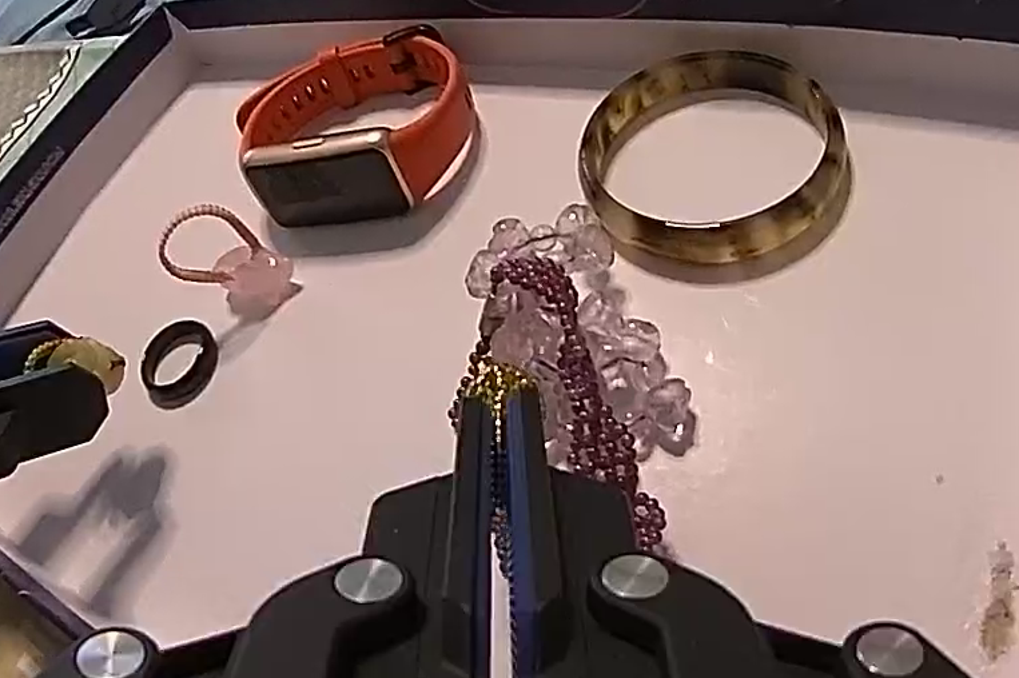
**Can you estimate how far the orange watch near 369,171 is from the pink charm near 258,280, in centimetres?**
4.0 centimetres.

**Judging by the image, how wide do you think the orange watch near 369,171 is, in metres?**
0.062 metres.

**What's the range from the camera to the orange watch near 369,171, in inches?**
7.8 inches.

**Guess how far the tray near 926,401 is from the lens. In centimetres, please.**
13.3 centimetres.

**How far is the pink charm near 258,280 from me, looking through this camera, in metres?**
0.201 metres.

